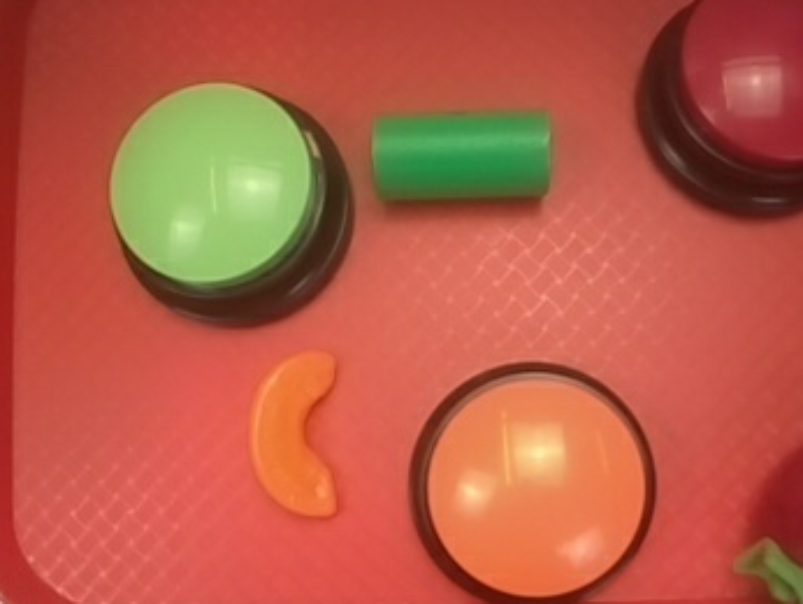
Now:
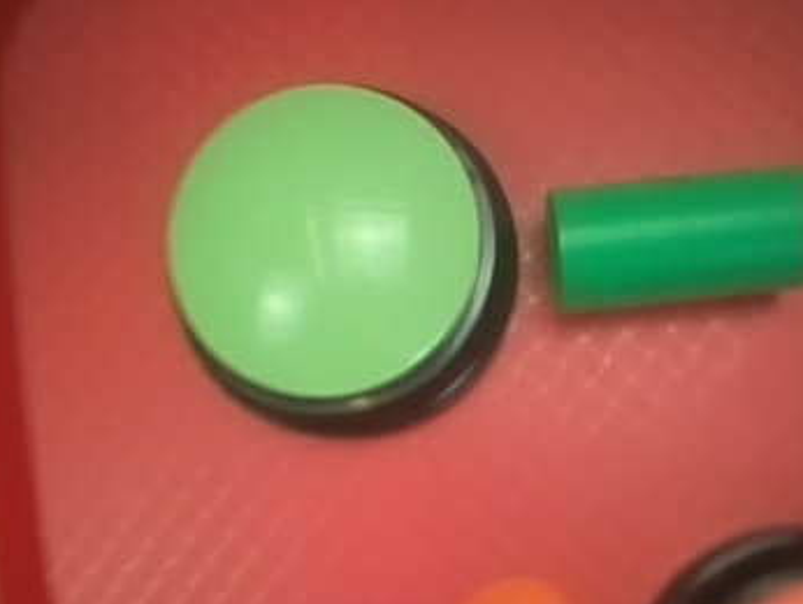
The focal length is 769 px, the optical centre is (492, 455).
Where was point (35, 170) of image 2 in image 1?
[44, 88]
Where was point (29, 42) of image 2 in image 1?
[50, 3]
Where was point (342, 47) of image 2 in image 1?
[260, 22]
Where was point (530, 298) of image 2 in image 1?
[368, 195]
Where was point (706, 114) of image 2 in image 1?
[502, 82]
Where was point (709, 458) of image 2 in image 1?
[481, 312]
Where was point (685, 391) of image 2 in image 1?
[470, 265]
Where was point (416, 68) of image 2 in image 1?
[309, 39]
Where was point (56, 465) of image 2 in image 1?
[33, 286]
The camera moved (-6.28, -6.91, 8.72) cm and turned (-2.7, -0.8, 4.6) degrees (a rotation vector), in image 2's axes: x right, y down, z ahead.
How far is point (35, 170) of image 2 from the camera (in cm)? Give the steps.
In image 1: (44, 88)
Lens distortion: too large to triangulate
Depth: about 21.0 cm
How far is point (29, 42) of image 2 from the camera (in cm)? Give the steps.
In image 1: (50, 3)
Lens distortion: too large to triangulate
Depth: about 21.0 cm
